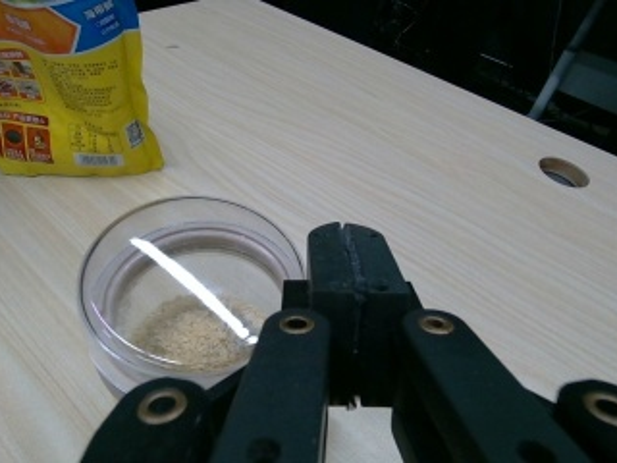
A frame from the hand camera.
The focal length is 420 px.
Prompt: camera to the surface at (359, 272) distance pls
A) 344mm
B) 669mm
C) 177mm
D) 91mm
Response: D)

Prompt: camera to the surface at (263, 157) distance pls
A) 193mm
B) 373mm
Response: B)

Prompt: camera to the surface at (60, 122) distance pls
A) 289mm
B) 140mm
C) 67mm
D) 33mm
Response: A)

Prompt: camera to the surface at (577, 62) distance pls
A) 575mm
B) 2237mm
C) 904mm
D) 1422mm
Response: D)

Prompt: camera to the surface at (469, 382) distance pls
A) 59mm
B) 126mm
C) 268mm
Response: A)

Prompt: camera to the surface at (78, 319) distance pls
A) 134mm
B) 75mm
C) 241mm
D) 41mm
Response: C)

